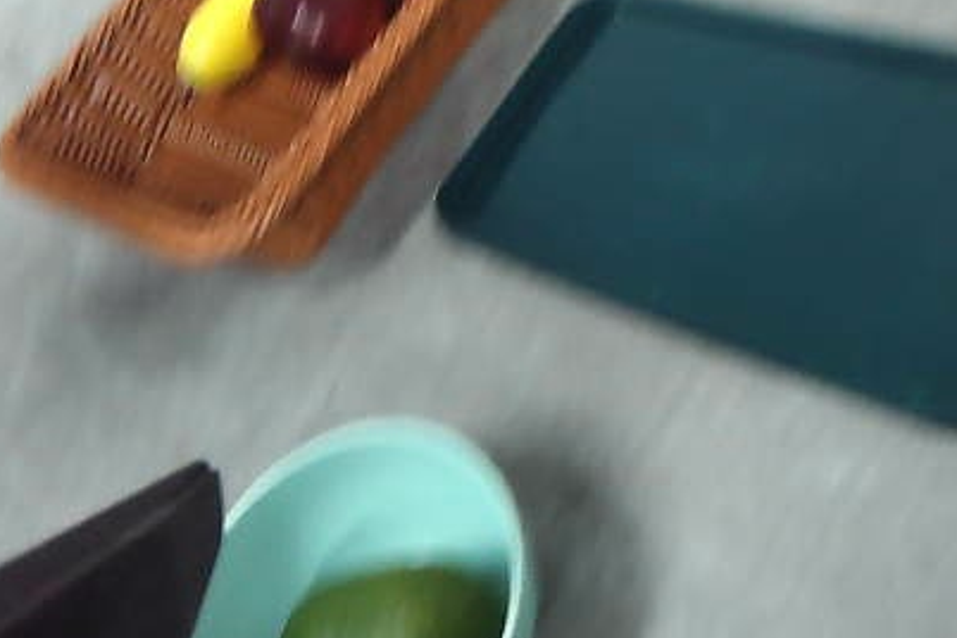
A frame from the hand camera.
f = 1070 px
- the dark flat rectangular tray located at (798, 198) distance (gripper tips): 324 millimetres
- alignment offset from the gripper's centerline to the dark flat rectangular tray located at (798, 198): right by 75 millimetres; down by 72 millimetres
